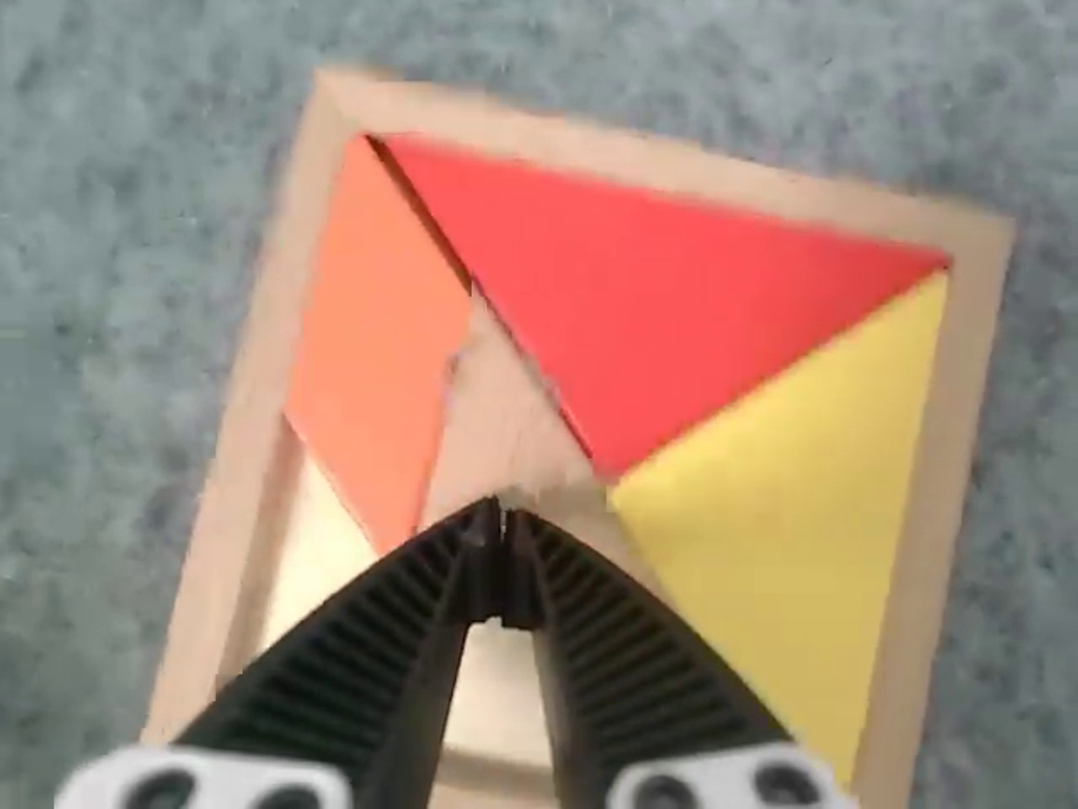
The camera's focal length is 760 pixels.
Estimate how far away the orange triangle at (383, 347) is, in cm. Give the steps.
Real span ≈ 2.6 cm
Opposite edges: (302, 327), (448, 363)
Span in the image = sqrt((448 - 302)^2 + (363 - 327)^2) = 150 px
Depth = focal length * real span / span in the image = 760 * 2.6 / 150 = 13.2 cm
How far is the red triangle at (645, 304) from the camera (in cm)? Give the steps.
Real span ≈ 5.0 cm
Opposite edges: (610, 473), (669, 196)
Span in the image = sqrt((669 - 610)^2 + (473 - 196)^2) = 283 px
Depth = focal length * real span / span in the image = 760 * 5.0 / 283 = 13.4 cm
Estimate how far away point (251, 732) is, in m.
0.078
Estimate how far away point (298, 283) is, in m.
0.134
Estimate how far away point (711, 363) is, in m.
0.133
